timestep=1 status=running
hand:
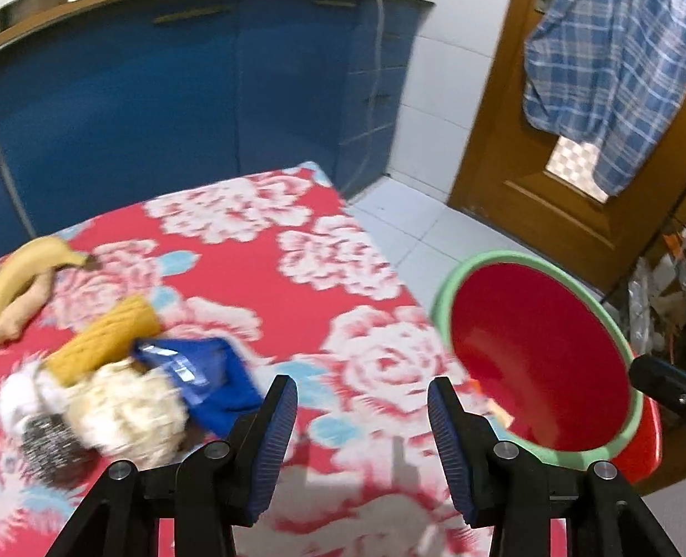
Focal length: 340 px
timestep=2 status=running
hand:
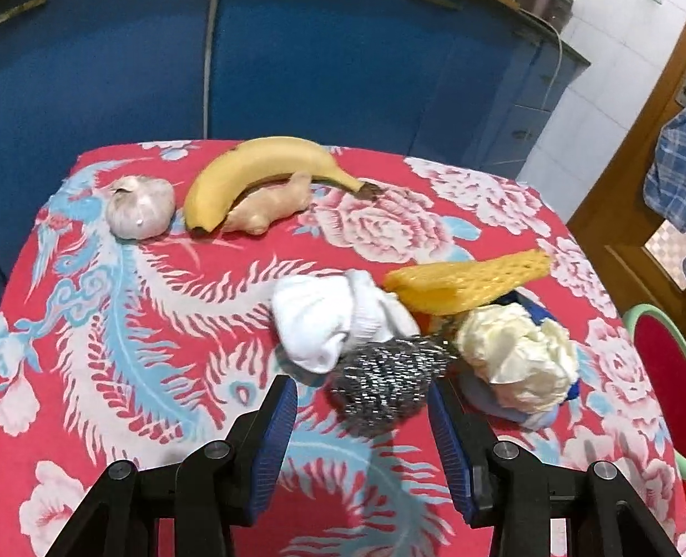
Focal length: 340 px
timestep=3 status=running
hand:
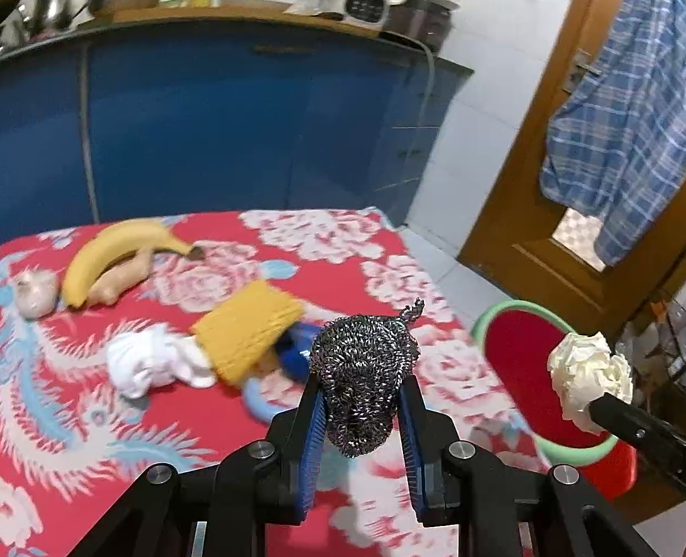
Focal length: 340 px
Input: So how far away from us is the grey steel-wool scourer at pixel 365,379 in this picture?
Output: 113 millimeters.
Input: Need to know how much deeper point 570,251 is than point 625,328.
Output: 341 millimeters.
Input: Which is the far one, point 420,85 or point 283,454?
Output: Point 420,85.
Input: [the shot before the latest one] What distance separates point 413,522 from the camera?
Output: 136 millimeters.
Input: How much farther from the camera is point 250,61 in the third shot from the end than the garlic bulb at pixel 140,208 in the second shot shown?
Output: 382 millimeters.
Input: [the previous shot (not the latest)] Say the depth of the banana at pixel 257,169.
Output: 258 millimeters.
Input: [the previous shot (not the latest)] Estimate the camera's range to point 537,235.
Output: 328 millimeters.
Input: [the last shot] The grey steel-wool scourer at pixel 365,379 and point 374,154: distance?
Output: 1007 millimeters.
